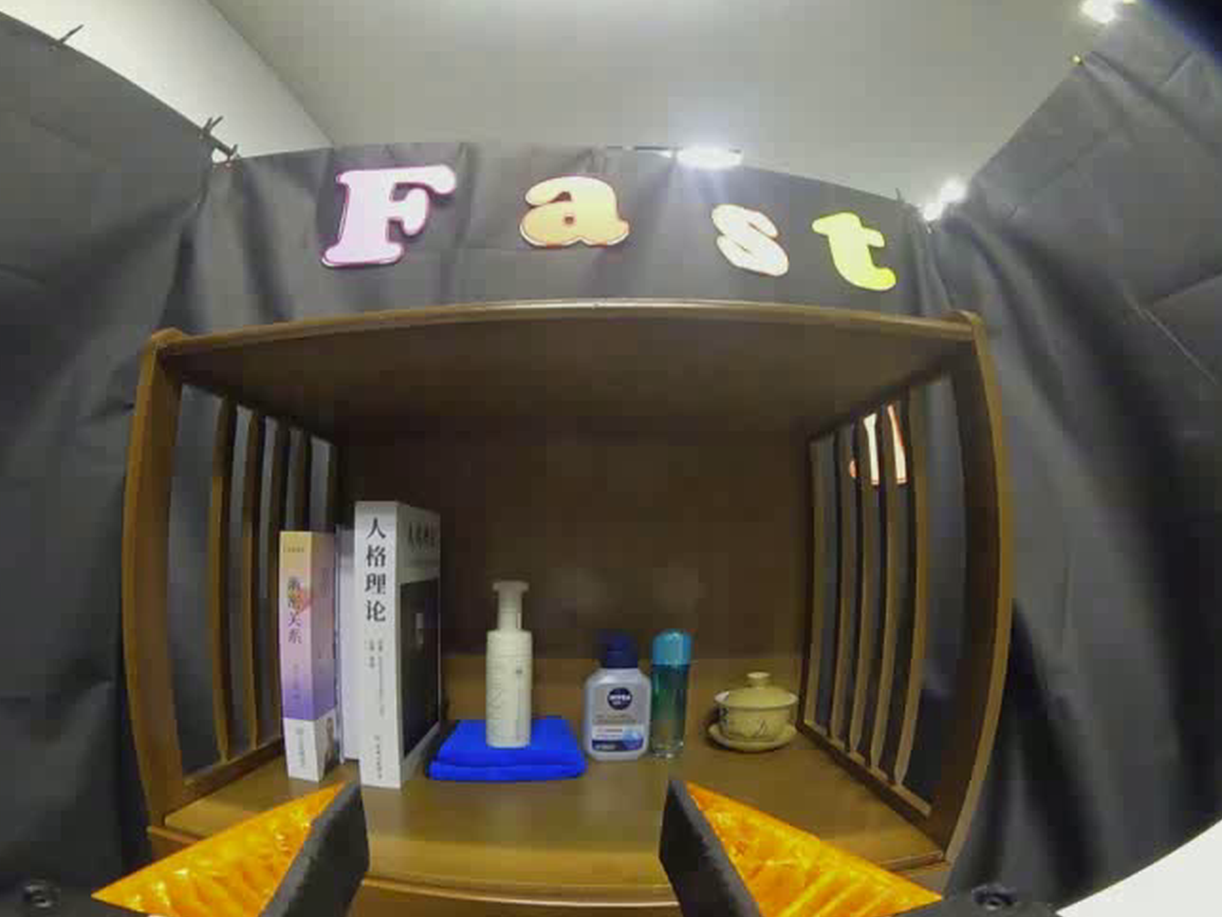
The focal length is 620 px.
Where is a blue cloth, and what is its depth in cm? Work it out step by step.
Pixel: (545, 756)
Endpoints: (432, 754), (578, 746)
Apparent size = sqrt((578 - 432)**2 + (754 - 746)**2) = 146 px
Real size ~ 12.6 cm
Distance from the camera = focal length * real size / apparent size = 620 * 12.6 / 146 = 53.5 cm
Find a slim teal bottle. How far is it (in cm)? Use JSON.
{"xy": [672, 648], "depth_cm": 55.0}
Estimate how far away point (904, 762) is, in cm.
38.5
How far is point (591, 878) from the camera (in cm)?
33.0
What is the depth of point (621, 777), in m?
0.508
